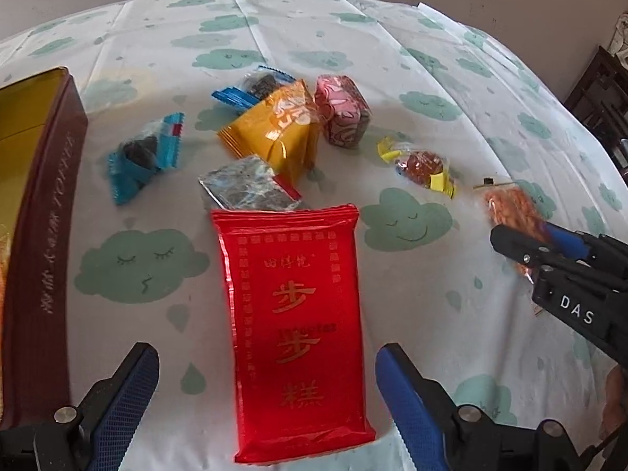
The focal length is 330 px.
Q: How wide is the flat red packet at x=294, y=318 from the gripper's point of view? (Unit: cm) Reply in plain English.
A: The breadth of the flat red packet at x=294, y=318 is about 5.2 cm.
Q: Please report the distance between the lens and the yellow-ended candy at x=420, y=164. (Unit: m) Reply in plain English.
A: Seen from the camera, the yellow-ended candy at x=420, y=164 lies at a depth of 0.186 m.
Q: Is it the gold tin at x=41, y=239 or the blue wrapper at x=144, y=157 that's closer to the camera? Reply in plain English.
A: For the gold tin at x=41, y=239 versus the blue wrapper at x=144, y=157, closer to the camera is the gold tin.
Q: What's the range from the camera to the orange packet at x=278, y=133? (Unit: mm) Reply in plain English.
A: Seen from the camera, the orange packet at x=278, y=133 lies at a depth of 176 mm.
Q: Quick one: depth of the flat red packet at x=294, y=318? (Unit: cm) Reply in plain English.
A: The distance between the lens and the flat red packet at x=294, y=318 is 12.4 cm.
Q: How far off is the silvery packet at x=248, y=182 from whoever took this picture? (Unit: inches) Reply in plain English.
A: The distance between the lens and the silvery packet at x=248, y=182 is 6.2 in.
